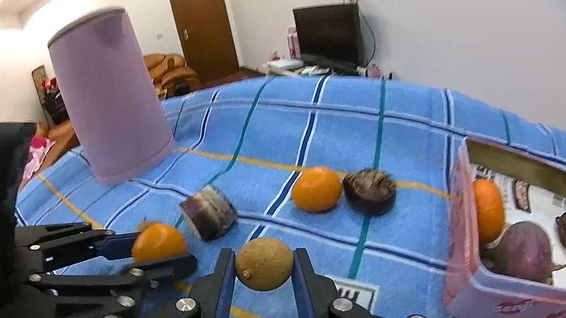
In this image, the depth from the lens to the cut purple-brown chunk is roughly 19.3 cm.
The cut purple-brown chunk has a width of 3.6 cm.
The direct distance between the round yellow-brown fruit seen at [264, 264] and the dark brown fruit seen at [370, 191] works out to 11.9 cm.
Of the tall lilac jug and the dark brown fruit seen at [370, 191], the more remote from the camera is the tall lilac jug.
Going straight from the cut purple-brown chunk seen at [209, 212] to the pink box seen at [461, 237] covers 18.2 cm.
